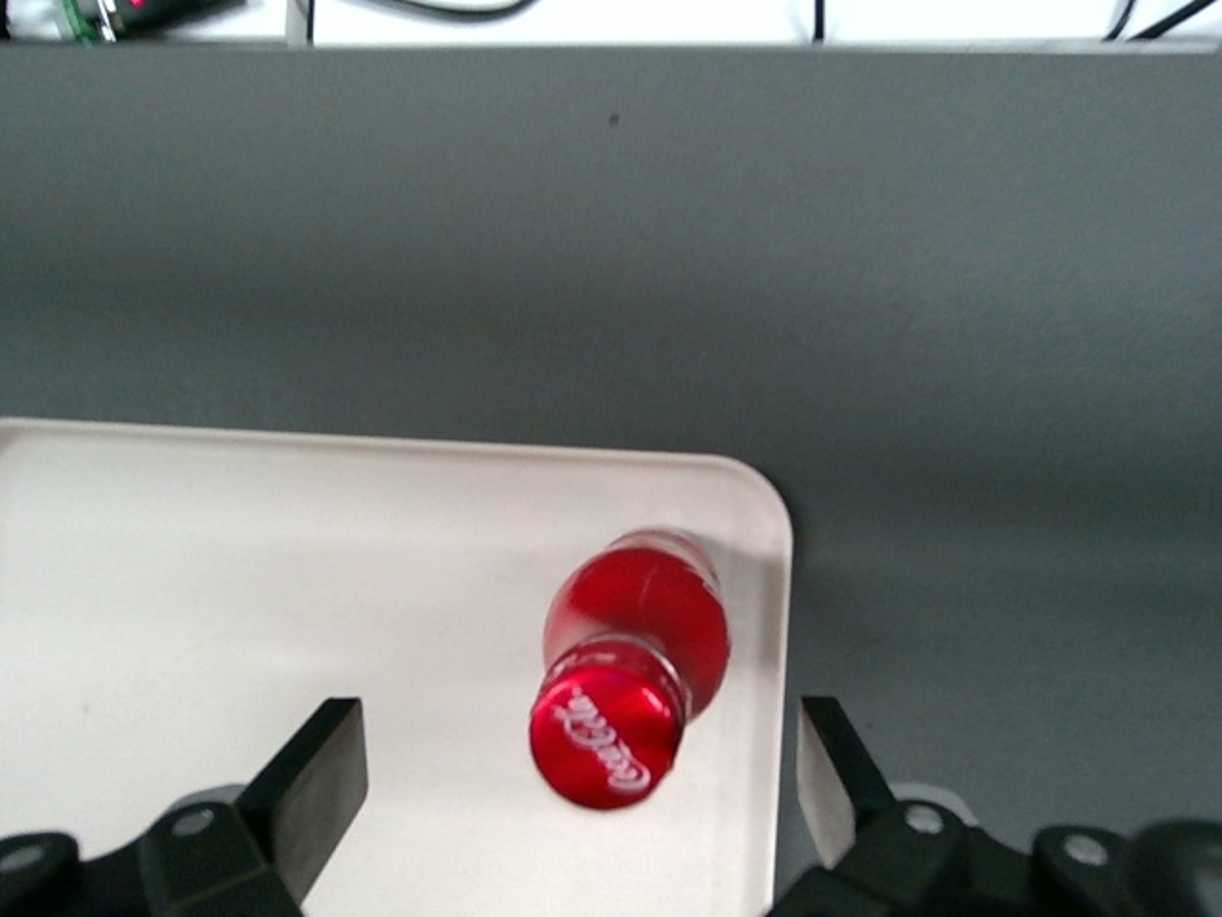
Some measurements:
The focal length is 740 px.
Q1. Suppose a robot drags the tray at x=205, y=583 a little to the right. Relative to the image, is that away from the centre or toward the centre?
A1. toward the centre

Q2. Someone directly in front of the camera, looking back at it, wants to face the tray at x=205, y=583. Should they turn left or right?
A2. right

